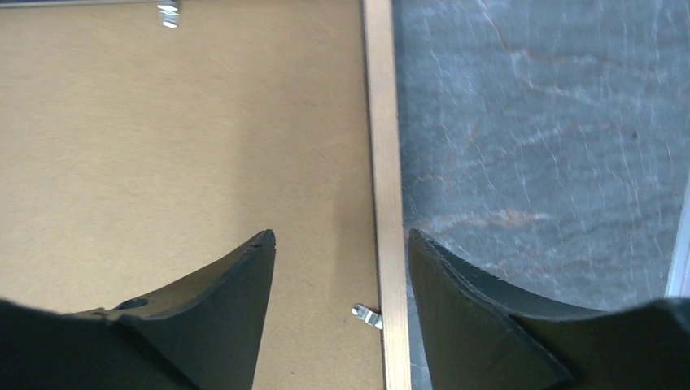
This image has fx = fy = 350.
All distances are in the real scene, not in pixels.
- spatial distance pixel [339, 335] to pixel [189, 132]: 15.3 centimetres.
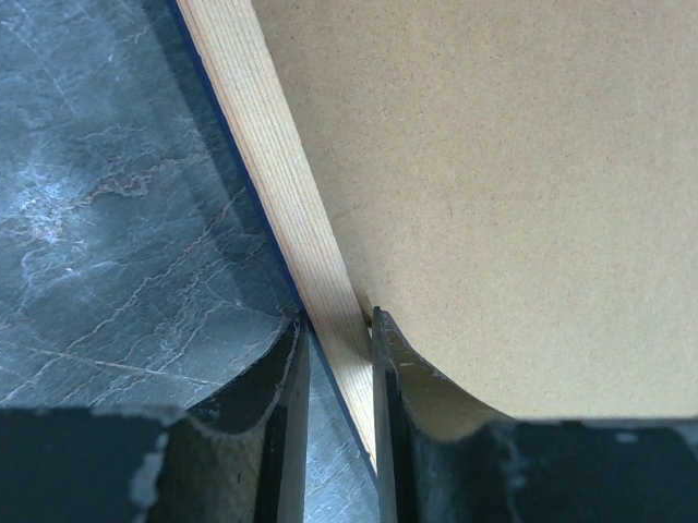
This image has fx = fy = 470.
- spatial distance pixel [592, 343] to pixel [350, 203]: 14.2 centimetres.
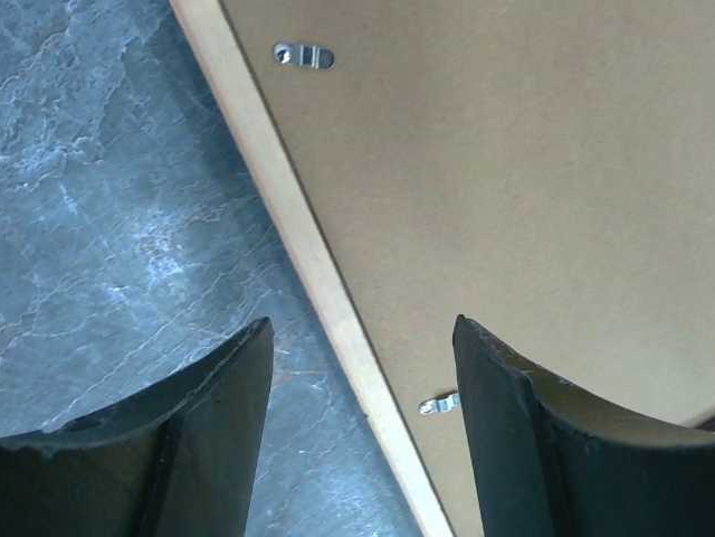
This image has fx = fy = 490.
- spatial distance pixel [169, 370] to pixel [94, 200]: 8.0 centimetres.
